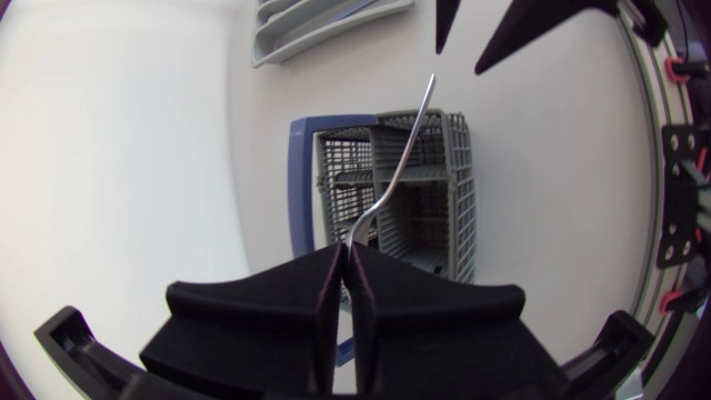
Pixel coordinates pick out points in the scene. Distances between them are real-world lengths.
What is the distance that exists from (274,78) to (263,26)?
124mm

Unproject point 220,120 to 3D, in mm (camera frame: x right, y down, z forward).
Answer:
(-369, -180, 667)

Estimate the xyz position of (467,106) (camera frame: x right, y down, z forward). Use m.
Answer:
(0.151, -0.093, 0.277)

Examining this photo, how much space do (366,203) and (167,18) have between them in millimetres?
793

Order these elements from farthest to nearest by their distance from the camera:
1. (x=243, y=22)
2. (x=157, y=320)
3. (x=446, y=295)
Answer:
1. (x=243, y=22)
2. (x=157, y=320)
3. (x=446, y=295)

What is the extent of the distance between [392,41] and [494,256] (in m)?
0.330

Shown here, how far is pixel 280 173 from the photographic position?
0.530 meters

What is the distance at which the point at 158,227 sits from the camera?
510 mm

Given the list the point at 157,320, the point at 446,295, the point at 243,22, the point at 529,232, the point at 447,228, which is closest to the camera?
the point at 446,295

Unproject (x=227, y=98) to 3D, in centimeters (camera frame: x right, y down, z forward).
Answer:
(-36.0, -25.4, 68.0)

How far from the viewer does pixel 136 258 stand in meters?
0.449

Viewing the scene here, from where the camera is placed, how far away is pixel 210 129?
0.642 m

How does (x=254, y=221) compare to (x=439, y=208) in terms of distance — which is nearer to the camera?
(x=439, y=208)

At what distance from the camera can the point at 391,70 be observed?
0.337m

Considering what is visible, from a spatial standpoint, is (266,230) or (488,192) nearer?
(488,192)

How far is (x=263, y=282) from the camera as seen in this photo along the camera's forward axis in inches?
2.16

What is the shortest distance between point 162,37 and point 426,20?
2.325 feet

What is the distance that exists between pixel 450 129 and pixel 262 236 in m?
0.549

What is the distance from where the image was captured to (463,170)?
0.742 ft

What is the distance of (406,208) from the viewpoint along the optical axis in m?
0.285

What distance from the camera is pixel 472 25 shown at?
0.250 metres

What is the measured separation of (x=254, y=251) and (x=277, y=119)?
14.70 inches
